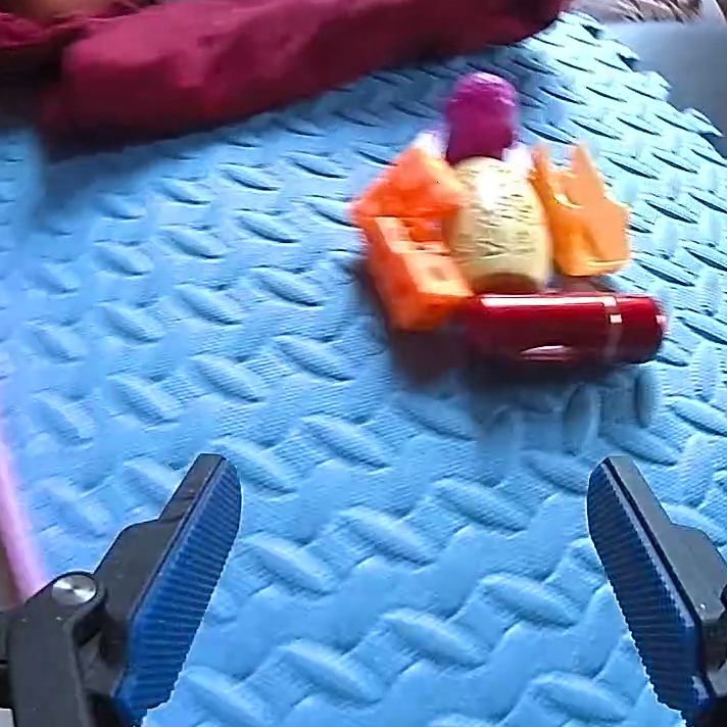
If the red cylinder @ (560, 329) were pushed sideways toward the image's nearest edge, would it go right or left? right
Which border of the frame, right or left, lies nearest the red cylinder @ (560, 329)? right
